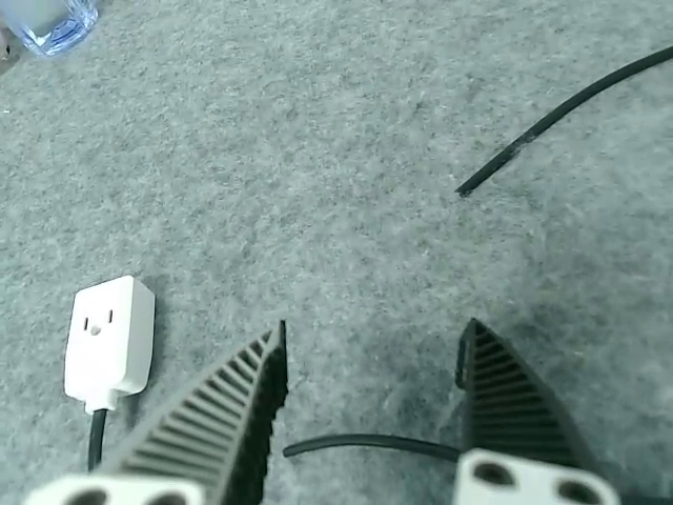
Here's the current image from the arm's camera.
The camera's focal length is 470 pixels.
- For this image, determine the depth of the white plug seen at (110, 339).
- Around 6.9 in.
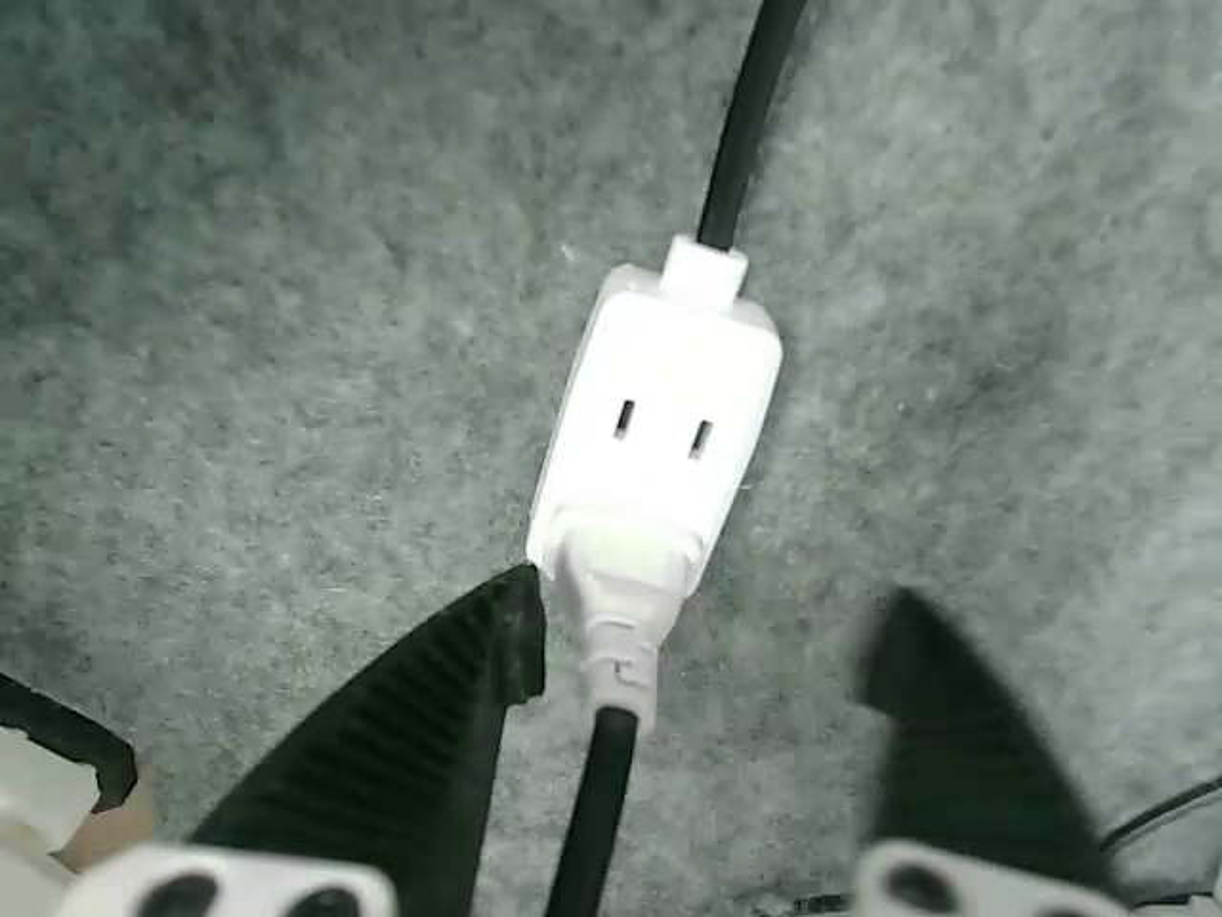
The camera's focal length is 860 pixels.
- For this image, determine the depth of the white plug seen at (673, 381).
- Around 4.9 in.
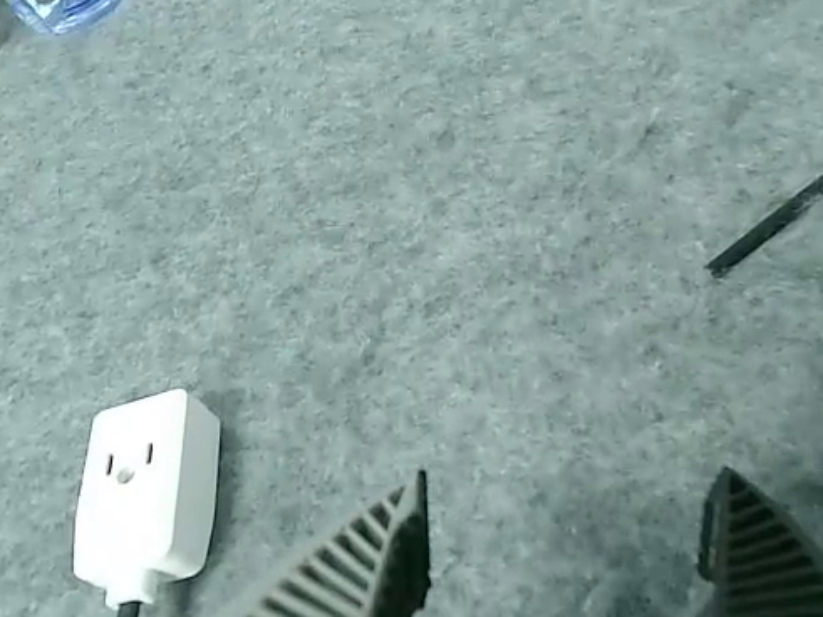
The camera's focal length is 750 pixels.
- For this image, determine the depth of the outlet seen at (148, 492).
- Around 6.9 in.
